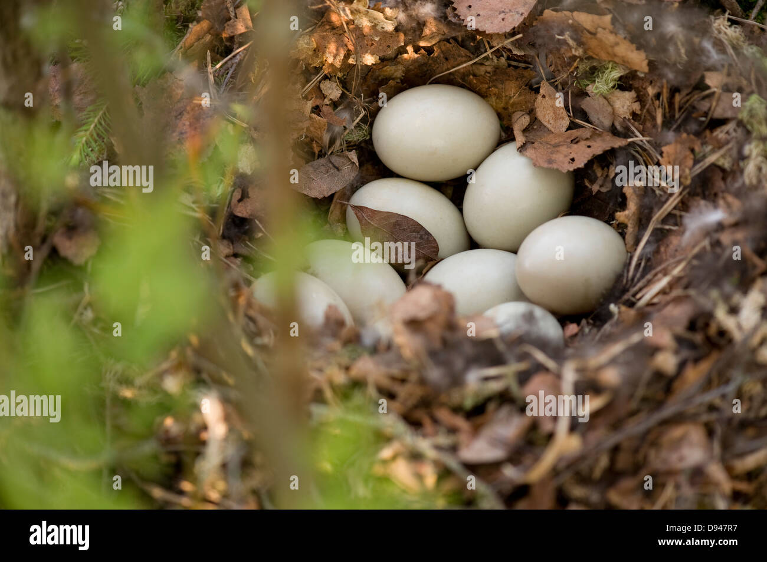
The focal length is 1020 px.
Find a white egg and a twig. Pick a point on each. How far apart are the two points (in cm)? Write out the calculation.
White egg: at (435, 132), depth ≈ 47.6 cm
Twig: at (652, 227), depth ≈ 43.7 cm
Gap across the image ≈ 10.3 cm
Depth gap = 47.6 − 43.7 = 3.9 cm
Straight-line distance = √(gap across the image² + depth gap²) = √(10.3² + 3.9²) = 11.0 cm
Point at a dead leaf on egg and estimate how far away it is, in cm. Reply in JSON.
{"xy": [570, 148], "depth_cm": 46.4}
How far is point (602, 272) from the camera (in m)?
0.43
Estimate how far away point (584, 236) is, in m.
0.43
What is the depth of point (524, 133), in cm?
48.0
